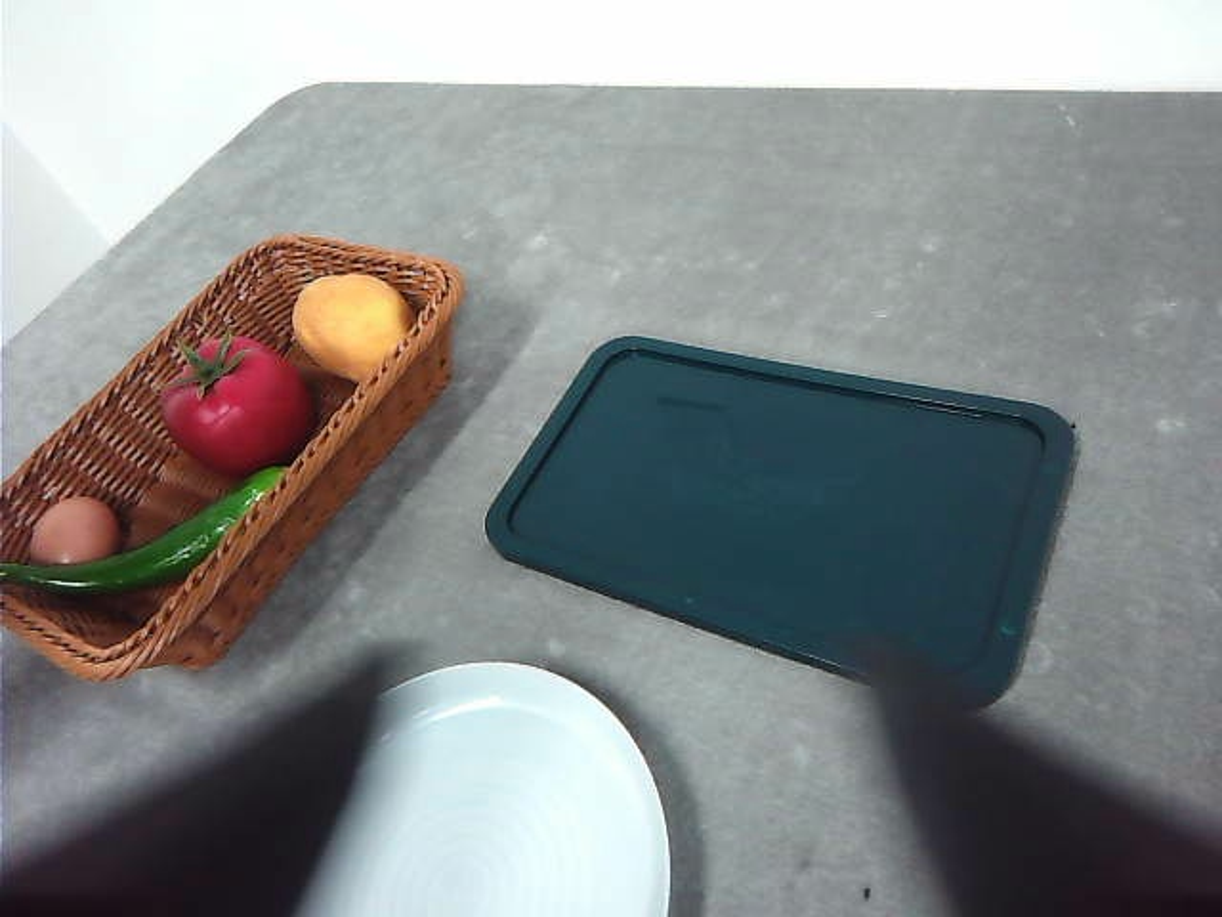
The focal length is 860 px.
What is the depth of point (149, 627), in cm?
40.5
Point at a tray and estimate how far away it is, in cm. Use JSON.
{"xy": [808, 514], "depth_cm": 42.3}
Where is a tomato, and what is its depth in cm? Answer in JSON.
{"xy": [239, 409], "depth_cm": 48.2}
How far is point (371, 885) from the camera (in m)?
0.357
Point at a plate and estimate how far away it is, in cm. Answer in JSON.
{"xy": [506, 801], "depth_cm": 36.8}
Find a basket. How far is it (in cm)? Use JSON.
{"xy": [111, 453], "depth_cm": 53.5}
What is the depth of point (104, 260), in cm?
78.9
